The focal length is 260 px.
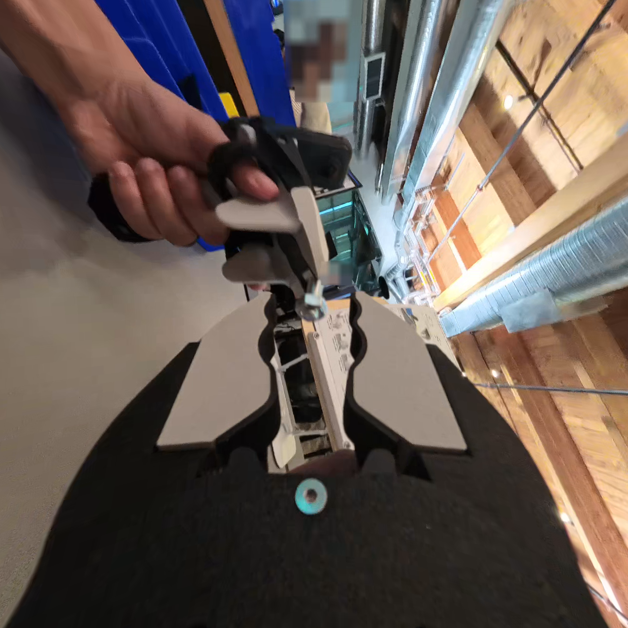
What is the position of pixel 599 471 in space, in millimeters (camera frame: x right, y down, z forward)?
(3460, 1906, 3195)

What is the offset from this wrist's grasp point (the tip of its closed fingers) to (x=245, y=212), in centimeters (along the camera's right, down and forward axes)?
(-3.9, -4.9, 0.8)

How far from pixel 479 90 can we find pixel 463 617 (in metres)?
4.641

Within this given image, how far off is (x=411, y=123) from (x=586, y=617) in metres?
4.974

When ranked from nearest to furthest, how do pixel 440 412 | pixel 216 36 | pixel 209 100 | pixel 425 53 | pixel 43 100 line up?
1. pixel 440 412
2. pixel 43 100
3. pixel 209 100
4. pixel 216 36
5. pixel 425 53

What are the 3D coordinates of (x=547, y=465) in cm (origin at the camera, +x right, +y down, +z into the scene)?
(333.3, 216.2, 375.7)

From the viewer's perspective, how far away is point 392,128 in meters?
4.168

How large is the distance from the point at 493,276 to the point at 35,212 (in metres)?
3.958

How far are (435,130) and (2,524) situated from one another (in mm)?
4260

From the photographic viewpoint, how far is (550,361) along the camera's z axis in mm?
3418

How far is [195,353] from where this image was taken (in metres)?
0.088

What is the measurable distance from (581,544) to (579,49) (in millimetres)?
5730

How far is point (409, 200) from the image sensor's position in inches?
181.61

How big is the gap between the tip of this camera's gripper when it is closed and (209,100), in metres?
0.453

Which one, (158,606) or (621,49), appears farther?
(621,49)

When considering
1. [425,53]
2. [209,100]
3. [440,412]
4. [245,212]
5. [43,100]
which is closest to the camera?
[440,412]

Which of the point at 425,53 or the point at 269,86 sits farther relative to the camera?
the point at 425,53

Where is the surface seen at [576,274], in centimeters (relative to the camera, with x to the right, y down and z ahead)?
(182.8, -27.3, 183.7)

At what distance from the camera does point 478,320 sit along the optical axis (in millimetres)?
3216

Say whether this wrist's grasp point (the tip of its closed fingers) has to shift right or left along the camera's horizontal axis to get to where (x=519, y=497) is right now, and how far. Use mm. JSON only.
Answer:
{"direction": "right", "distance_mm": 42}

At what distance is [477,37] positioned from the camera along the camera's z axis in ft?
7.589

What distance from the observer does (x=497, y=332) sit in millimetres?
3903

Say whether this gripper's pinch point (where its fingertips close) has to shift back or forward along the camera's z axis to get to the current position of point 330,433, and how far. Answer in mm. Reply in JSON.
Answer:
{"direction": "forward", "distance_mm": 304}

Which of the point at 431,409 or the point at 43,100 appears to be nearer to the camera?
the point at 431,409

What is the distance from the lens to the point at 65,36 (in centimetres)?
15.4

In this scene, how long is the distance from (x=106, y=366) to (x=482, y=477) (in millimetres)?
232

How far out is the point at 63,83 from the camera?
0.161 metres
